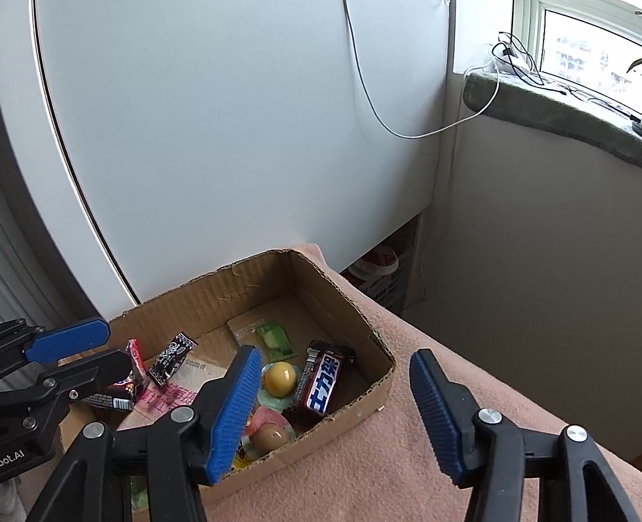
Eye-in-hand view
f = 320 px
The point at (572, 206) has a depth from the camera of 17 inches.
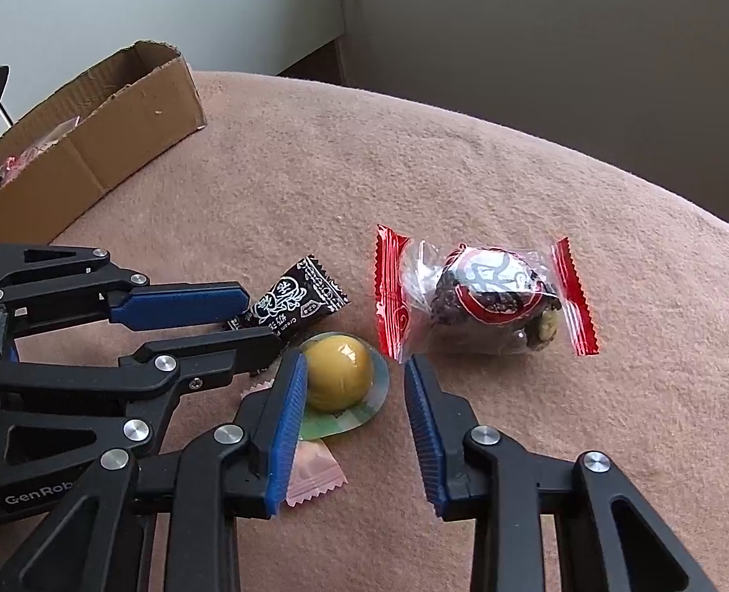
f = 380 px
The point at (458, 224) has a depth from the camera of 7 inches.
